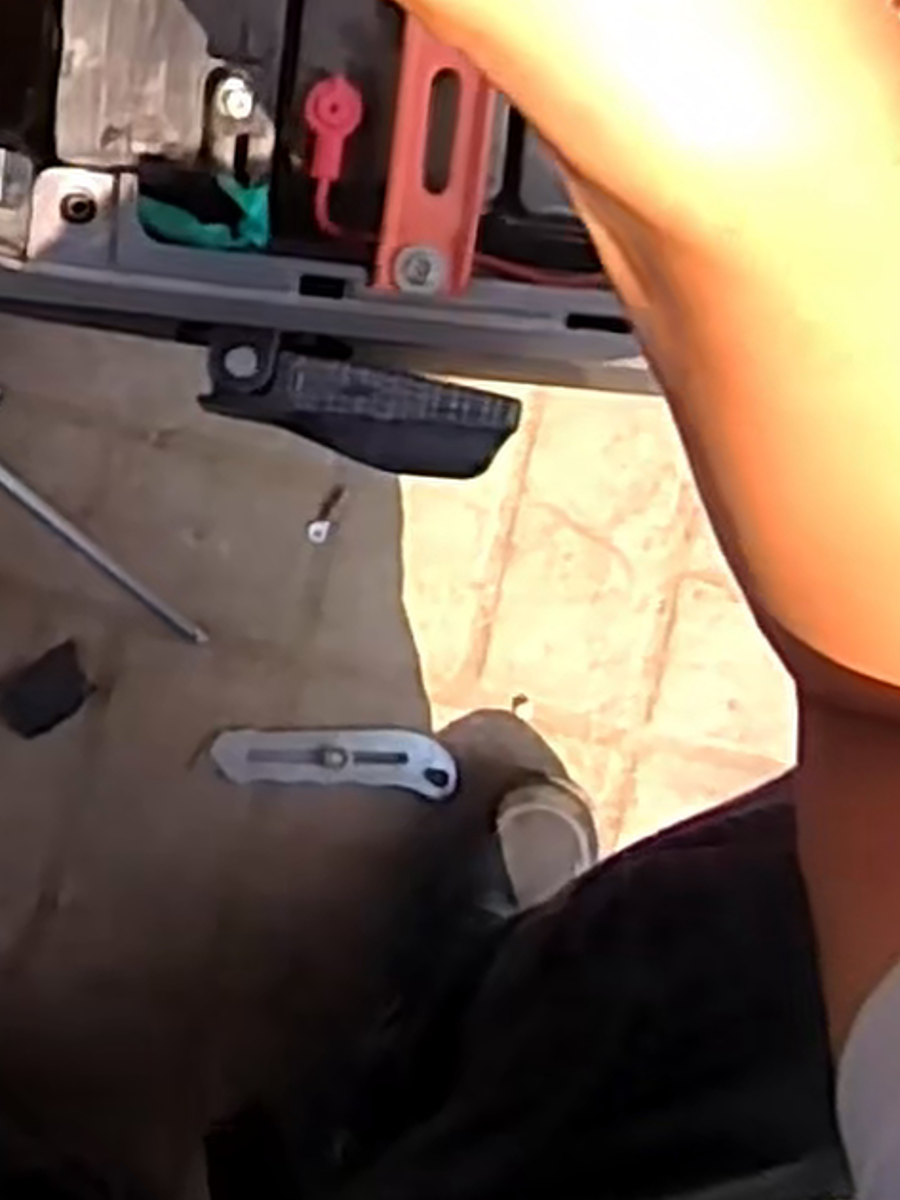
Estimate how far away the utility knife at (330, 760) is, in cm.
76.9
